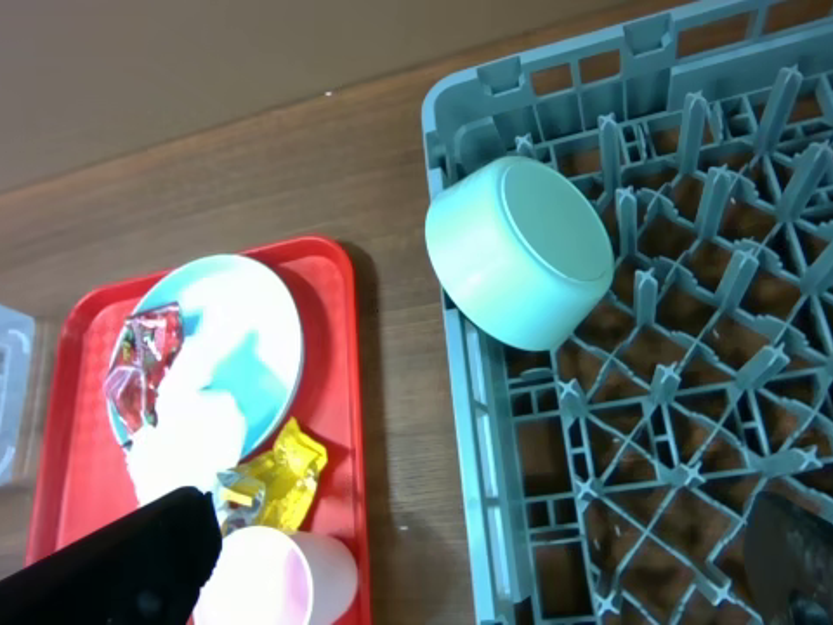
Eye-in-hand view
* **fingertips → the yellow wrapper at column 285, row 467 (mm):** 355
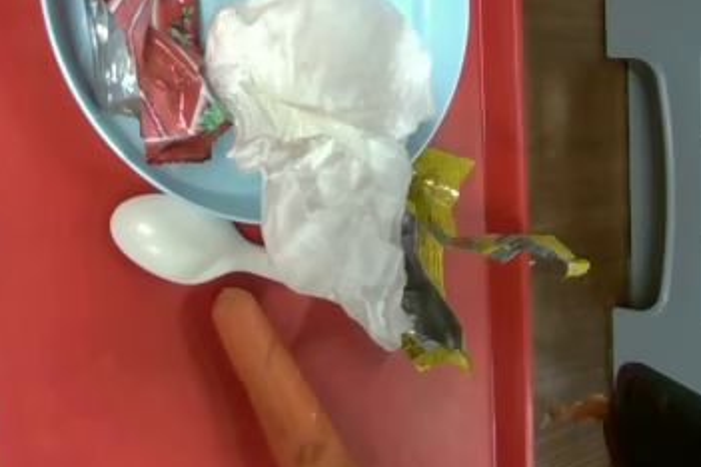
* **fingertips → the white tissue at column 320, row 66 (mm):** 151
